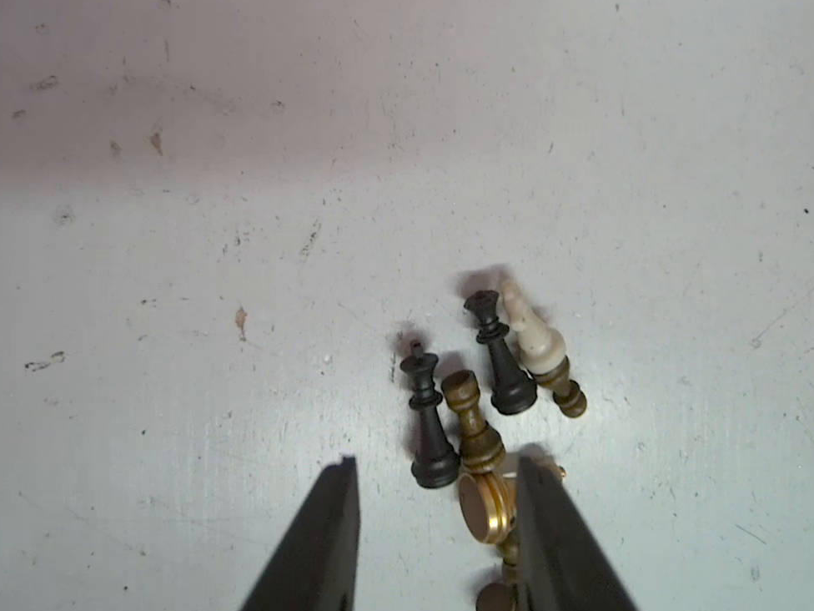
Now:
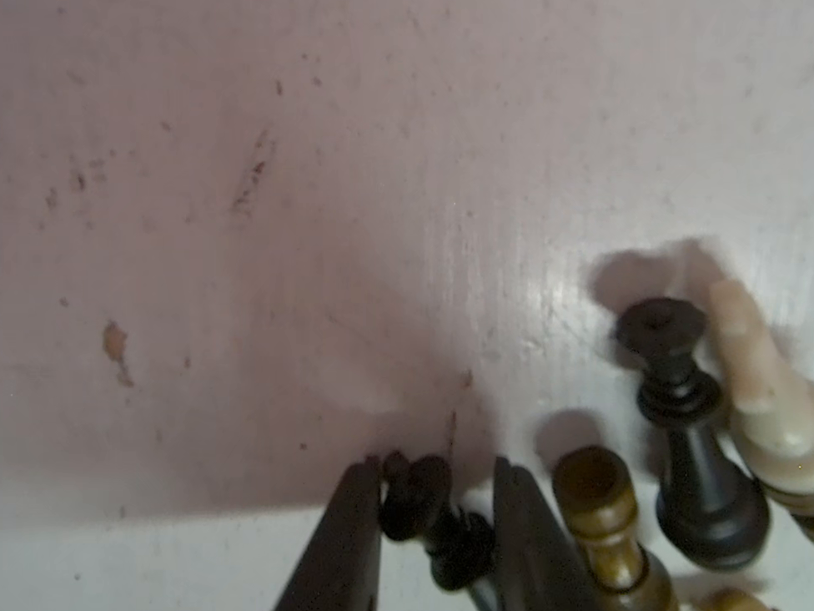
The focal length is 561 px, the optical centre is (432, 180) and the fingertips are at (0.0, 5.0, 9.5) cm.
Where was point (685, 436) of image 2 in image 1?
[493, 347]
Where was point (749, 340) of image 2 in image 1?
[514, 300]
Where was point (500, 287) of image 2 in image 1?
[413, 288]
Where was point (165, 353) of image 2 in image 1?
[263, 323]
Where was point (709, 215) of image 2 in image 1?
[500, 254]
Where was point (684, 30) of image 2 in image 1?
[481, 179]
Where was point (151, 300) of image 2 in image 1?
[260, 296]
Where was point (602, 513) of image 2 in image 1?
[459, 391]
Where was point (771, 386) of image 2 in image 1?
[523, 317]
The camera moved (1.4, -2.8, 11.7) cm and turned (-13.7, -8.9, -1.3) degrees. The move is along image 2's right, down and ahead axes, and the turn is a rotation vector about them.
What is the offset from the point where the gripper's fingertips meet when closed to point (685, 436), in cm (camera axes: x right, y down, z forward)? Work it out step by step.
In image 1: (493, 347)
Lens distortion: small
Corrected for the turn = (493, 347) rotated by (13.7, 8.9, 1.3) degrees = (577, 213)
Shift in y = 213 - 436 = -223 px
Pixels from centre = 213 - 180 = 33 px
Depth = (focal length × move down - pixels from centre × move ahead) / shift = (561 × (-2.8) - 33 × 11.7) / (-223) = (-1570.8 - 386.1) / (-223) = -1956.9 / (-223) = 8.8 cm
Right of the camera ≈ 4.0 cm
Down from the camera ≈ 3.8 cm
Offset = (right, down, depth) - fingertips = (4.0, 3.8, 8.8) - (0.0, 5.0, 9.5) = (4.0, -1.2, -0.7) cm
Is that point where the fingertips would close? maybe
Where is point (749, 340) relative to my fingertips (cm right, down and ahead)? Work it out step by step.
In image 1: (514, 300)
Lens distortion: small
Corrected for the turn = (514, 300) rotated by (13.7, 8.9, 1.3) degrees = (602, 168)
Shift in y = 168 - 340 = -172 px
Pixels from centre = 168 - 180 = -12 px
Depth = (focal length × move down - pixels from centre × move ahead) / shift = (561 × (-2.8) - (-12) × 11.7) / (-172) = (-1570.8 - (-140.4)) / (-172) = -1430.4 / (-172) = 8.3 cm
Right of the camera ≈ 4.7 cm
Down from the camera ≈ 2.2 cm
Offset = (right, down, depth) - fingertips = (4.7, 2.2, 8.3) - (0.0, 5.0, 9.5) = (4.7, -2.8, -1.2) cm
Is that point where the fingertips would close? no
